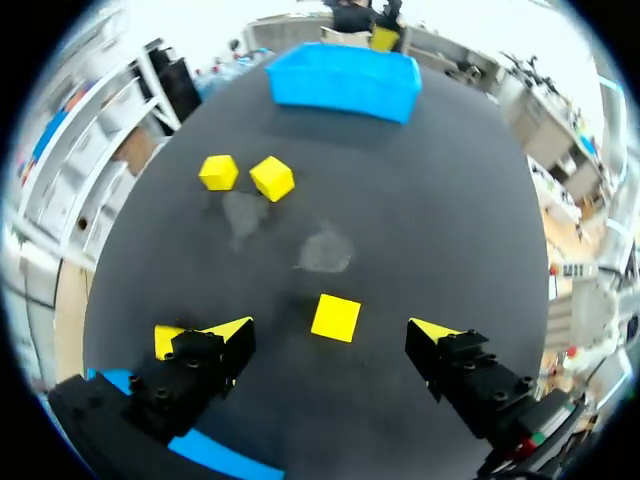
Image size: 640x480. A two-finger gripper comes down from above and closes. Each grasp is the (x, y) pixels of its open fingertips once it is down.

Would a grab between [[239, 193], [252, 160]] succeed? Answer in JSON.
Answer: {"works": false, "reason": "misses"}

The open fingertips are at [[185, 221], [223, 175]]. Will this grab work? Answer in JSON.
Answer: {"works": false, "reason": "finger_hits_object"}

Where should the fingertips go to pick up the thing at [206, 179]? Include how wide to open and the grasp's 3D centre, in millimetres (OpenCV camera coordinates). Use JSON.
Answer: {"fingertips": [[199, 187], [244, 166]], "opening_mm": 62, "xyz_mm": [-131, -82, 221]}

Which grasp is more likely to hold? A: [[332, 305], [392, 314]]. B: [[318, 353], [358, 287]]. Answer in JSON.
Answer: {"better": "B", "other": "finger_hits_object"}

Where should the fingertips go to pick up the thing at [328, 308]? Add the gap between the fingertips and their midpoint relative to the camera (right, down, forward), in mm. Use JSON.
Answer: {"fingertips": [[304, 310], [364, 326]], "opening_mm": 52, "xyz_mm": [4, 62, 167]}

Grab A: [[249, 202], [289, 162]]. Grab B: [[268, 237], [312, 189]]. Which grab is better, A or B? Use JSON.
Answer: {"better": "A", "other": "misses"}

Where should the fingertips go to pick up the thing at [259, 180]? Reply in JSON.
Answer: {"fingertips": [[251, 201], [292, 166]]}

